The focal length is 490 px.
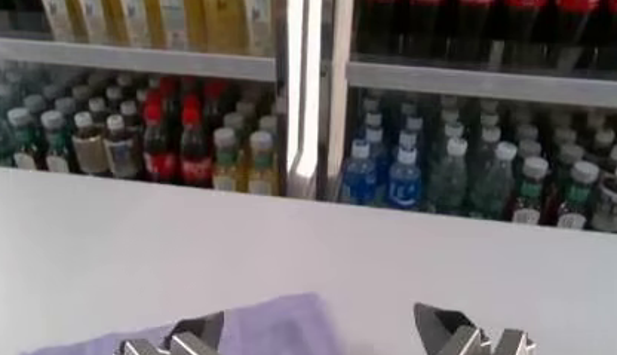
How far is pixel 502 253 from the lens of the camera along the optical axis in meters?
0.299

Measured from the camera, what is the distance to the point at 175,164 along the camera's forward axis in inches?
37.67

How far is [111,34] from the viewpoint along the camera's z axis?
867 mm

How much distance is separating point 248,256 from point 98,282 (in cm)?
8.5

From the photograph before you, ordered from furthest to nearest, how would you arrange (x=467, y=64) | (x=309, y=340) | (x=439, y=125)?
1. (x=439, y=125)
2. (x=467, y=64)
3. (x=309, y=340)

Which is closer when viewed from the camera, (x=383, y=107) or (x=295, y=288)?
(x=295, y=288)

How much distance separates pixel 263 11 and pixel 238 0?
0.156 ft

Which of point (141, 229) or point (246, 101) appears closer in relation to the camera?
point (141, 229)

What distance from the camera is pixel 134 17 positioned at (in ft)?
2.767

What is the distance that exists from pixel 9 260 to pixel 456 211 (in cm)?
75.6

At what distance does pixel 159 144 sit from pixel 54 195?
1.993 ft

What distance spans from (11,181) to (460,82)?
2.085ft

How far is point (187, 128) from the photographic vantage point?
0.916 meters

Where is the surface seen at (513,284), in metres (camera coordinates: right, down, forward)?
(0.117, 0.061, 0.275)

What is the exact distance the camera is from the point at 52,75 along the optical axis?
1.148 metres

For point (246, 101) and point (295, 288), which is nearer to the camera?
point (295, 288)

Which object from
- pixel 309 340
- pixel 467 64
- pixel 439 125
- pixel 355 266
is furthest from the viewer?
pixel 439 125

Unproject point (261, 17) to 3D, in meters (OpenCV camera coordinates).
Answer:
(-0.075, -0.253, 0.801)

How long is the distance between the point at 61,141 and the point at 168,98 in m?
0.238

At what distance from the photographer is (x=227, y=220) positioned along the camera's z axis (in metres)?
0.323

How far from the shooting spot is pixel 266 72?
81.8 cm

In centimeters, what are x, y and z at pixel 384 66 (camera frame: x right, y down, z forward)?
(11.9, -17.2, 78.1)

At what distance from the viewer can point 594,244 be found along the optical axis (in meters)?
0.308
